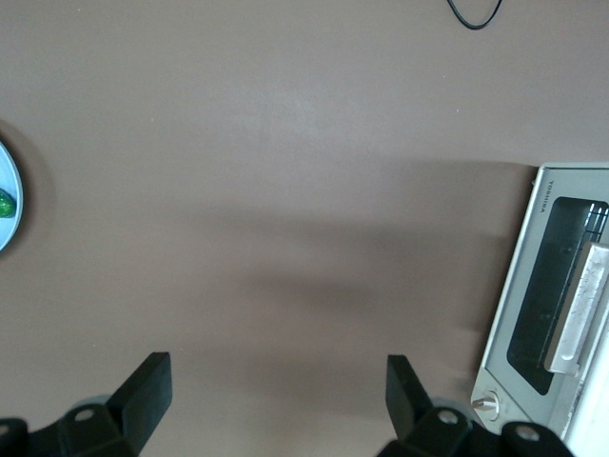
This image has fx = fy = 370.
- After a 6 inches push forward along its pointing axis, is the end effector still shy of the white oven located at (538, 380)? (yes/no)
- Yes.
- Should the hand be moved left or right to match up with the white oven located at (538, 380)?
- Right.
